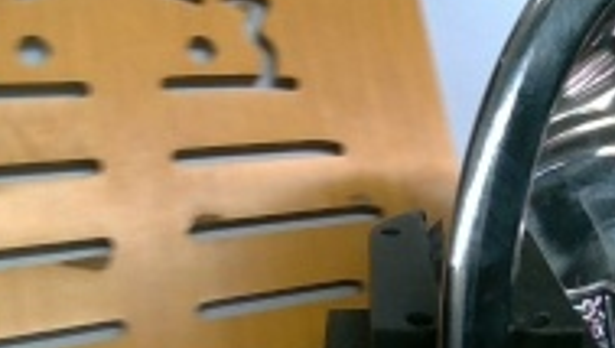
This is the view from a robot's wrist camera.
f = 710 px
The range from the camera to the wooden board at x=21, y=248 is 127 mm.
The camera depth at pixel x=255, y=63 is 152 mm.
Between pixel x=505, y=157 and pixel x=248, y=343, the one that lies farther from the camera is pixel x=248, y=343.
